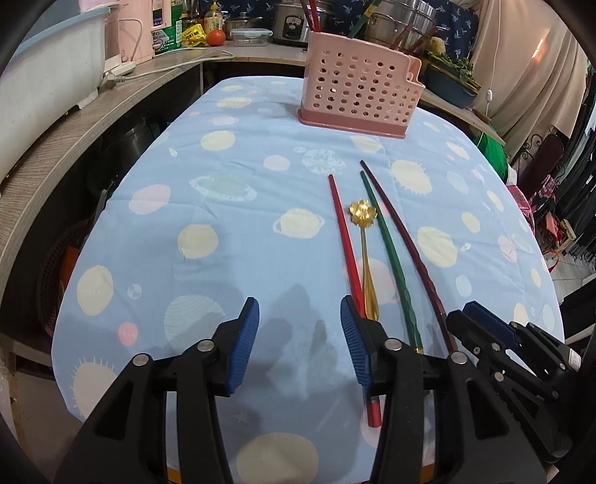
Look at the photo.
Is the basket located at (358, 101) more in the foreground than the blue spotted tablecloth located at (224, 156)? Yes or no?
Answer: No.
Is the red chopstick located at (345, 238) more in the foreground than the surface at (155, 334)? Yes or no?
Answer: No.
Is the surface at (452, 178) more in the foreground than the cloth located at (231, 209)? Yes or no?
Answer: No.
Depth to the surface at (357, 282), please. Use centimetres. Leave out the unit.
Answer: 17.3
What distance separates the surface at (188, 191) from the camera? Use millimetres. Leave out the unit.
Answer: 208
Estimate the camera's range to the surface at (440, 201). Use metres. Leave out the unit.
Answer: 0.253
